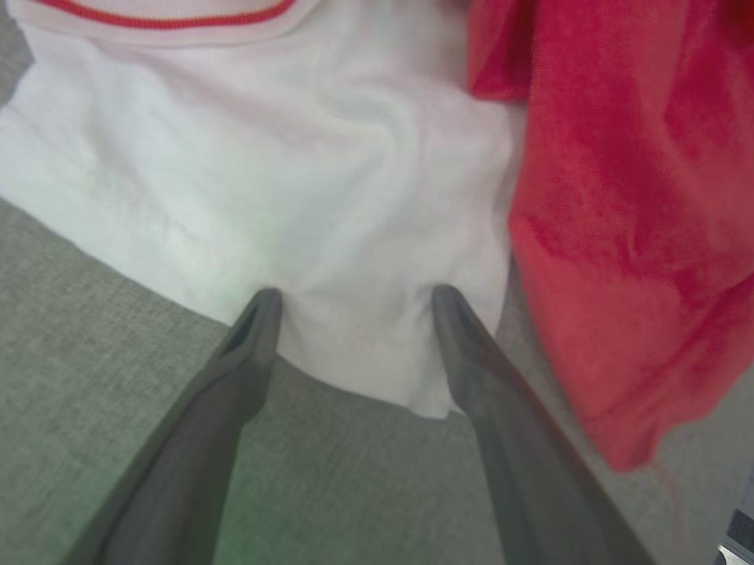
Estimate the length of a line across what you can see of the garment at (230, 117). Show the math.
True size ≈ 12.8 cm
Edge pixels: (46, 30), (509, 251)
Apparent size = √((509 - 46)² + (251 - 30)²) = 513 px
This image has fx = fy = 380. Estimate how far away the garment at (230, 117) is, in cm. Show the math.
Depth = focal length × true size / apparent size = 380 × 12.8 / 513 = 9.5 cm
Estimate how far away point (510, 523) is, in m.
0.061
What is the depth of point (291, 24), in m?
0.092
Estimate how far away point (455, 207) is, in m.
0.097
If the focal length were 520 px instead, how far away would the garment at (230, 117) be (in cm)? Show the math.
Depth = focal length × true size / apparent size = 520 × 12.8 / 513 = 13.0 cm
